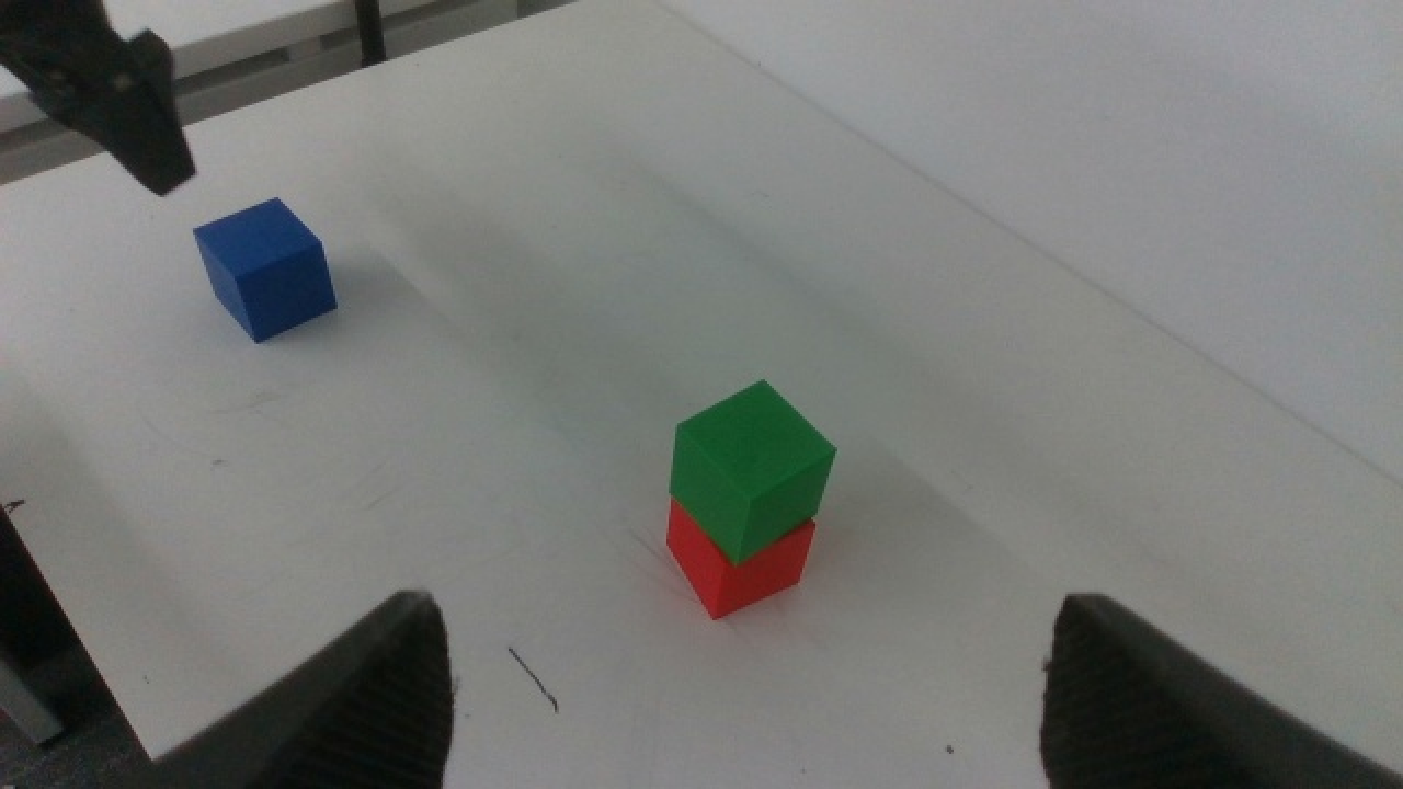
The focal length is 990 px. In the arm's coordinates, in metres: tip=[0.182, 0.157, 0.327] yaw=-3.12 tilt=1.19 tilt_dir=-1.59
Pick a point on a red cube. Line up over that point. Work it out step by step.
Red cube: at (733, 584)
Going straight down, the gripper lands: below the image
Offset right in the image ≈ 0.038 m
Offset up in the image ≈ 0.218 m
Image right, in the arm's axes = (cos(yaw), sin(yaw)) = (cos(-3.12), sin(-3.12)) = (-1.000, -0.022)
Image up, in the arm's axes = (-sin(yaw), cos(yaw)) = (0.022, -1.000)
Move = offset right × image right + offset up × image up = 0.038 × (-1.000, -0.022) + 0.218 × (0.022, -1.000) = (-0.033, -0.219) m
Goal = tip + move = (0.182, 0.157) + (-0.033, -0.219) = (0.149, -0.062) m
Length of the move = √((-0.033)² + (-0.219)²) = 0.221 m
Lined up before moving (within 0.02 m)? 0.221 ≥ 0.02, so no
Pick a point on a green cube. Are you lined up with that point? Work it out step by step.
Green cube: at (753, 456)
Going straight down, the gripper lands: below the image
Offset right in the image ≈ 0.037 m
Offset up in the image ≈ 0.228 m
Image right, in the arm's axes = (cos(yaw), sin(yaw)) = (cos(-3.12), sin(-3.12)) = (-1.000, -0.022)
Image up, in the arm's axes = (-sin(yaw), cos(yaw)) = (0.022, -1.000)
Move = offset right × image right + offset up × image up = 0.037 × (-1.000, -0.022) + 0.228 × (0.022, -1.000) = (-0.032, -0.229) m
Goal = tip + move = (0.182, 0.157) + (-0.032, -0.229) = (0.150, -0.072) m
Length of the move = √((-0.032)² + (-0.229)²) = 0.231 m
Lined up (within 0.02 m)? 0.231 ≥ 0.02, so no
